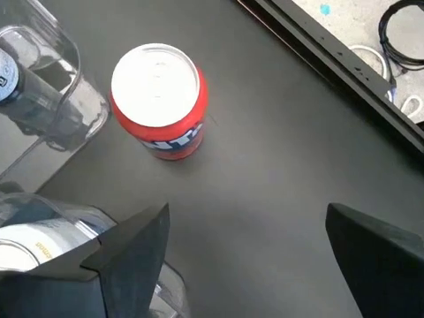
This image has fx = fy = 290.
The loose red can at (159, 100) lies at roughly 0.181 meters from the camera.
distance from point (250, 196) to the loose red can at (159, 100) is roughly 0.158 meters
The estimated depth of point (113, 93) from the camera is 0.180 meters.
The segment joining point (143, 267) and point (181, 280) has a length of 0.220 meters.
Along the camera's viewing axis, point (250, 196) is 0.299 meters out.
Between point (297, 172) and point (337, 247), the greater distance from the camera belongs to point (297, 172).
